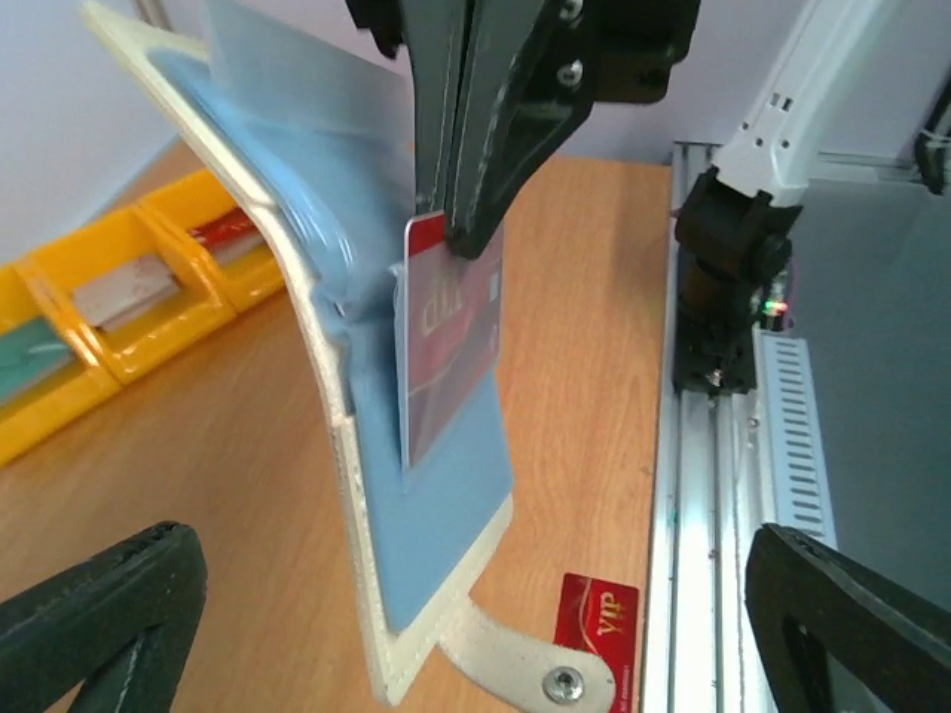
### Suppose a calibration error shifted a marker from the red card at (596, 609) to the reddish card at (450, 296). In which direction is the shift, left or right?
Left

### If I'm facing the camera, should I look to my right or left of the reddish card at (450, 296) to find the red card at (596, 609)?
Left

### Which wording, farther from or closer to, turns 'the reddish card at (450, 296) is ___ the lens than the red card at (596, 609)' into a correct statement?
Closer to

